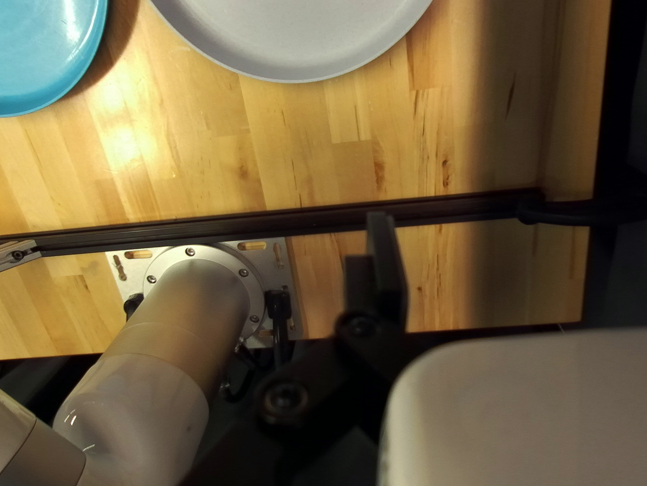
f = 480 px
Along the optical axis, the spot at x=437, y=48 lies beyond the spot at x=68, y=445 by 123 millimetres.
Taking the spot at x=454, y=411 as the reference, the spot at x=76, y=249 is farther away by 421 millimetres.
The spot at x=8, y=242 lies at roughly 470 millimetres from the camera.
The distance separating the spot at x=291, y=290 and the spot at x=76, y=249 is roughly 219 millimetres.
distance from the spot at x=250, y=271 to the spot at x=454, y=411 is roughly 429 millimetres
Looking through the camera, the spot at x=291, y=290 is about 502 millimetres away.
